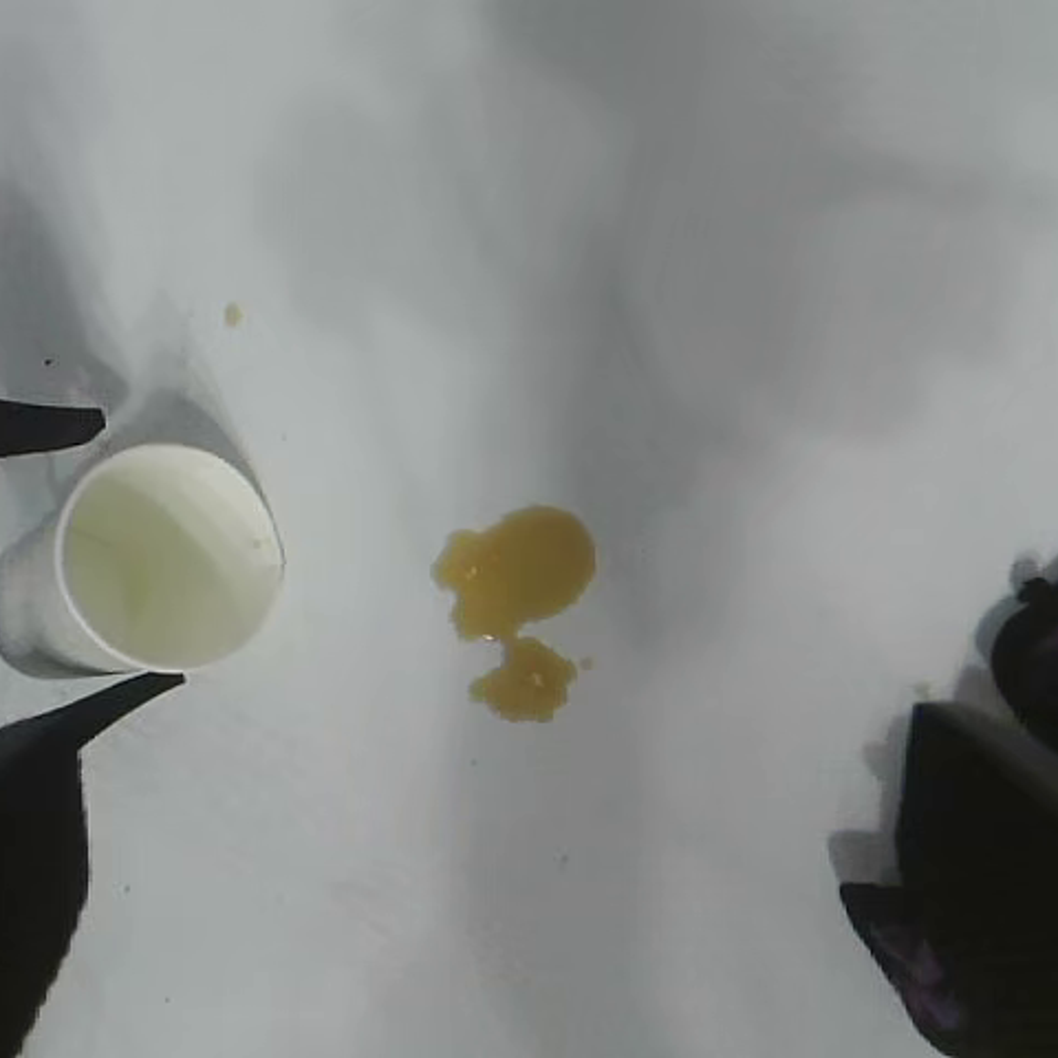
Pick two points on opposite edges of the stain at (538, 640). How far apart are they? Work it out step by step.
Physical size: about 5.3 cm
Edge pixels: (501, 521), (559, 706)
Size in pixels = sqrt((559 - 501)^2 + (706 - 521)^2) = 194 px
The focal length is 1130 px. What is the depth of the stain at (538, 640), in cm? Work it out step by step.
Distance from the camera = focal length * physical size / size in pixels = 1130 * 5.3 / 194 = 30.9 cm
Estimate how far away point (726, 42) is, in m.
0.265
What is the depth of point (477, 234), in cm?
30.5
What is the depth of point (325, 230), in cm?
33.3
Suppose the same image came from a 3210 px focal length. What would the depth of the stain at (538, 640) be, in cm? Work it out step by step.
Distance from the camera = focal length * physical size / size in pixels = 3210 * 5.3 / 194 = 87.7 cm
